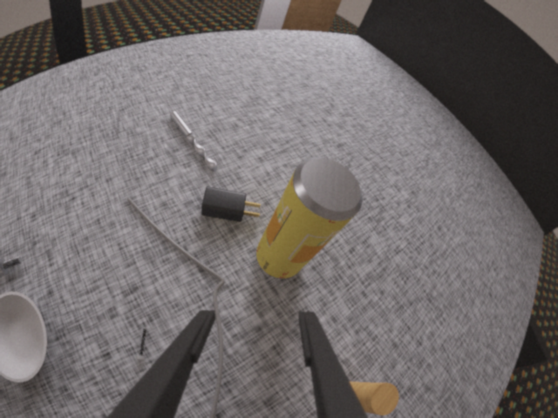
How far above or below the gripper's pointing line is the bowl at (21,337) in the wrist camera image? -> Down 8.2 centimetres.
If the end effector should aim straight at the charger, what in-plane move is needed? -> Left 4.5 centimetres, then up 3.2 centimetres.
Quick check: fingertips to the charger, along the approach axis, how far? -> 16.9 centimetres.
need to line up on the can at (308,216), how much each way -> Right 2.9 centimetres, then up 3.6 centimetres.
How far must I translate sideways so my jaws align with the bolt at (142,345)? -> Left 11.1 centimetres.
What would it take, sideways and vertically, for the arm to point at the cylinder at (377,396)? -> Right 8.8 centimetres, then down 10.5 centimetres.
